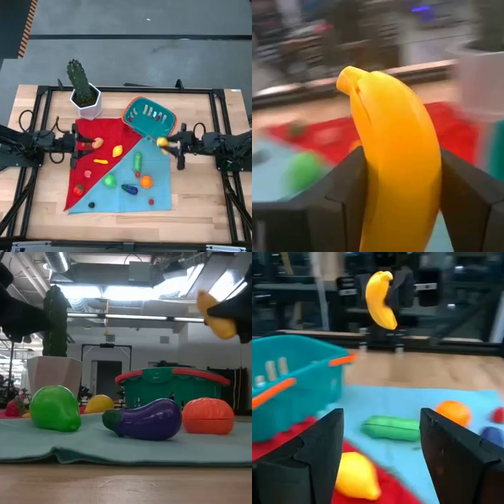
For alignment with the cucumber at (391, 426), how should the TCP move across and up or down in its own frame?
31 millimeters right, then 114 millimeters down
How far must the jaws travel forward to reach the level of the yellow fruit at (354, 475)?
88 millimeters
For the hand to aim right at the yellow fruit at (354, 475), up or down according to its camera?
Down
Along the gripper's forward direction, how far do the fingertips have left to the cucumber at (391, 426)?
181 millimeters
My fingers vs the yellow fruit at (354, 475): how far apart, left to right?
18 millimeters left
